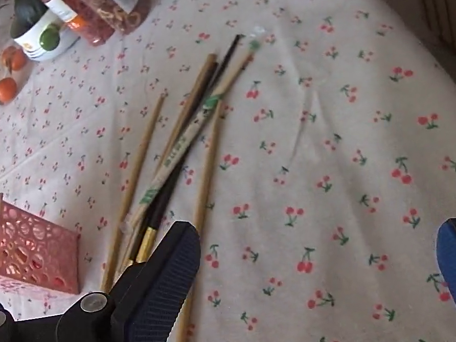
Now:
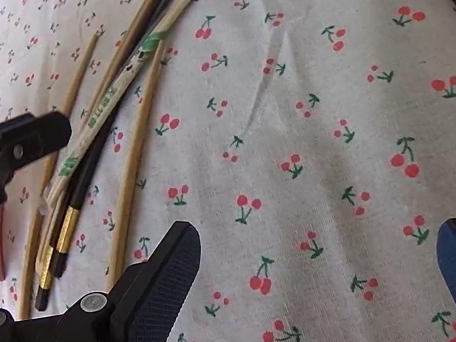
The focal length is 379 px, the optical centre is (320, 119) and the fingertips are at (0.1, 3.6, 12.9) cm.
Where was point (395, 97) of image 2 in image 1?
[393, 132]
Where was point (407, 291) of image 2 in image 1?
[409, 262]
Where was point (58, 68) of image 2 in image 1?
[128, 123]
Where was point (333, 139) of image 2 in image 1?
[352, 163]
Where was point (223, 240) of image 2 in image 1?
[276, 239]
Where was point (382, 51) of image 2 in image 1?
[383, 100]
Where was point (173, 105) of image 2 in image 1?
[233, 148]
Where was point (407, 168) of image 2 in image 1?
[403, 178]
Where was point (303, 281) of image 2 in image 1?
[335, 261]
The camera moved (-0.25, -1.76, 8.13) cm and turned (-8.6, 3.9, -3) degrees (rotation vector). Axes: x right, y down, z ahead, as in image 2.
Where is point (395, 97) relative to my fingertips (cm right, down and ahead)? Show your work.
Same point in image 1: (393, 132)
Lens distortion: small
Without the rotation = (393, 132) rotated by (8.6, -3.9, 3) degrees = (368, 78)
Parallax in x = 368 - 395 = -27 px
Pixels from centre = 368 - 320 = 48 px
Depth = (focal length * move right - pixels from centre * move ahead) / parallax = (379 * (-0.25) - 48 * 8.13) / (-27) = (-94.75 - 390.24) / (-27) = -484.99 / (-27) = 18.0 cm
Right of the camera = (x - centre x) * depth / focal length = (395 - 320) * 18.0 / 379 = 3.6 cm
Down from the camera = (y - centre y) * depth / focal length = (97 - 119) * 18.0 / 379 = -1.0 cm
Offset = (right, down, depth) - fingertips = (3.6, -1.0, 18.0) - (0.1, 3.6, 12.9) = (3.5, -4.6, 5.1) cm
Would closing now pinch that exact spot? no
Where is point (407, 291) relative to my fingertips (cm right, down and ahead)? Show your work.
Same point in image 1: (409, 262)
Lens distortion: noticeable, but triangulation still works here
Without the rotation = (409, 262) rotated by (8.6, -3.9, 3) degrees = (373, 202)
Parallax in y = 202 - 291 = -89 px
Pixels from centre = 202 - 119 = 83 px
Depth = (focal length * move down - pixels from centre * move ahead) / parallax = (379 * (-1.76) - 83 * 8.13) / (-89) = (-667.04 - 674.79) / (-89) = -1341.83 / (-89) = 15.1 cm
Right of the camera ≈ 3.8 cm
Down from the camera ≈ 7.6 cm
Offset = (right, down, depth) - fingertips = (3.8, 7.6, 15.1) - (0.1, 3.6, 12.9) = (3.7, 4.0, 2.2) cm
Would closing now pinch that exact spot? no
